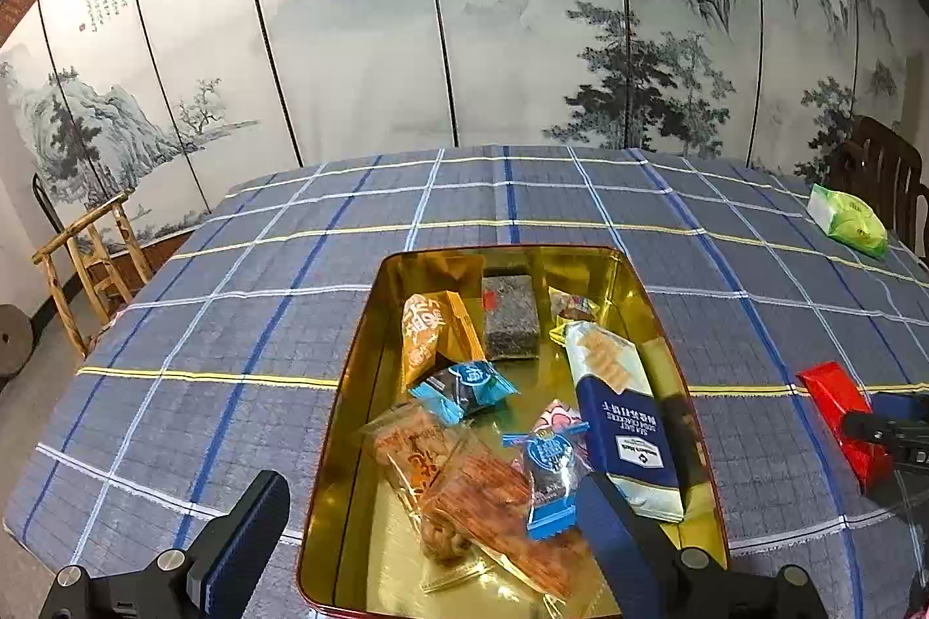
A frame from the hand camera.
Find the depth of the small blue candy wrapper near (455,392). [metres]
About 0.224 m.
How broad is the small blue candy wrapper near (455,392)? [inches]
About 1.2 in.
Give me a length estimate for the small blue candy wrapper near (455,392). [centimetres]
About 4.4 cm.
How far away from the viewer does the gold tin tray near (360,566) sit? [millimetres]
About 184 mm.
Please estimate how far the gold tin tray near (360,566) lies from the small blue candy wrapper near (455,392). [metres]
About 0.107 m.
